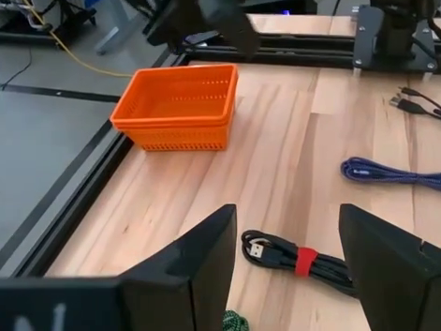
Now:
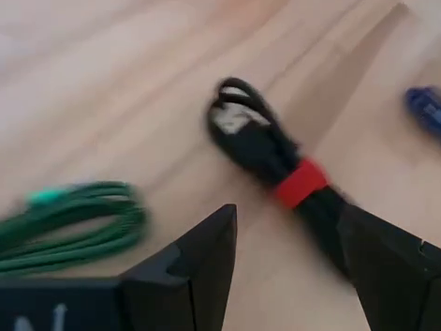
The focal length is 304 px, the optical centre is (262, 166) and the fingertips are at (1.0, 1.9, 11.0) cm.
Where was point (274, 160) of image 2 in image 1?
[285, 259]
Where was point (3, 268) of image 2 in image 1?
out of view
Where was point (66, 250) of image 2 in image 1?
out of view
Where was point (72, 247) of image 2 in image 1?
out of view
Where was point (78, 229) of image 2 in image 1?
out of view
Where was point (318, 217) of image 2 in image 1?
[326, 274]
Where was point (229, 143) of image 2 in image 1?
[261, 261]
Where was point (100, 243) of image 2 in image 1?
out of view
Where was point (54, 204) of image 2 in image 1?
out of view
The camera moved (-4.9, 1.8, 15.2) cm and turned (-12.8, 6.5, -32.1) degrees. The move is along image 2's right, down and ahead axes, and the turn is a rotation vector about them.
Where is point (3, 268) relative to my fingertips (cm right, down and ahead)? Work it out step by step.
In image 1: out of view, so can't triangulate
Depth by eye ≈ 11.8 cm
Right of the camera ≈ -10.2 cm
Down from the camera ≈ 4.0 cm
From the fingertips = (right, down, depth) − fingertips = (-10.2, 4.0, 11.8) − (1.0, 1.9, 11.0) = (-11.2, 2.1, 0.8) cm
Would the fingertips close on that exact spot? no
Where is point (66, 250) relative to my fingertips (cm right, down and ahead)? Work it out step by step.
In image 1: out of view, so can't triangulate
Depth by eye ≈ 12.7 cm
Right of the camera = (x − centre x) × depth / focal length = (66 − 262) × 12.7 / 304 = -8.2 cm
Down from the camera = (y − centre y) × depth / focal length = (250 − 166) × 12.7 / 304 = 3.5 cm
From the fingertips = (right, down, depth) − fingertips = (-8.2, 3.5, 12.7) − (1.0, 1.9, 11.0) = (-9.2, 1.6, 1.7) cm
Would the fingertips close on that exact spot? no
